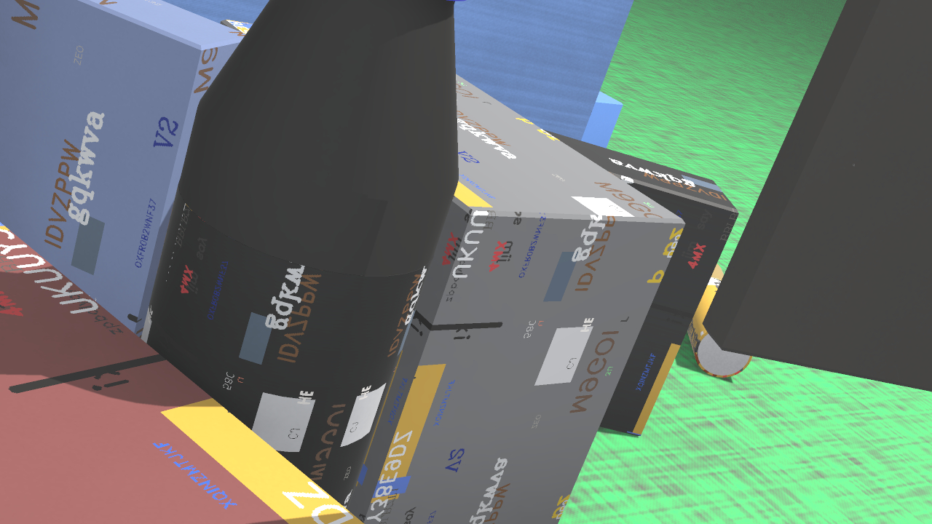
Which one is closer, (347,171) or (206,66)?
(347,171)

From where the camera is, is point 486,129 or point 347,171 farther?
point 486,129

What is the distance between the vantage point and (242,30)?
286 mm

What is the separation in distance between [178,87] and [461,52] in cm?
17.2

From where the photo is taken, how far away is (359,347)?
18.9cm

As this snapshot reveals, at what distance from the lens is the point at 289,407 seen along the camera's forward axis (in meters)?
0.188

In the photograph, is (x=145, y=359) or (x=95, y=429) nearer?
(x=95, y=429)

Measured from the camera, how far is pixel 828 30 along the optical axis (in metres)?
2.003

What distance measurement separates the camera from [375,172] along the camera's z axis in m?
0.175

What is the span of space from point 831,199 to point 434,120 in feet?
0.209

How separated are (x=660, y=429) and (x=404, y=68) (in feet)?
0.705

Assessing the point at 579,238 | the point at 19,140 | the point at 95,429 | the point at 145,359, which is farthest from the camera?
the point at 19,140

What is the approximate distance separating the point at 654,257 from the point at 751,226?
2.93 inches

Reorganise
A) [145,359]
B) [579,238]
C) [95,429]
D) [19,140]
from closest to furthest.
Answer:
[95,429], [145,359], [579,238], [19,140]

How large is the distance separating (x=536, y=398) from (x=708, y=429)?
0.437 feet

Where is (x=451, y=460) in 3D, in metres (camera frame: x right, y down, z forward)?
(-0.003, 0.044, 0.249)

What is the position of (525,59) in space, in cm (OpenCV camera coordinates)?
(2.2, -7.6, 42.6)

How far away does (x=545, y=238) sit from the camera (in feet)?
0.759

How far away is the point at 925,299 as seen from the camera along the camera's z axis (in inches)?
7.42

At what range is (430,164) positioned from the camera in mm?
182

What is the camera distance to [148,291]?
0.275 m

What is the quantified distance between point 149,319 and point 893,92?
0.128 metres

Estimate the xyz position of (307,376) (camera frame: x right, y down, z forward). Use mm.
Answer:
(-26, 19, 187)
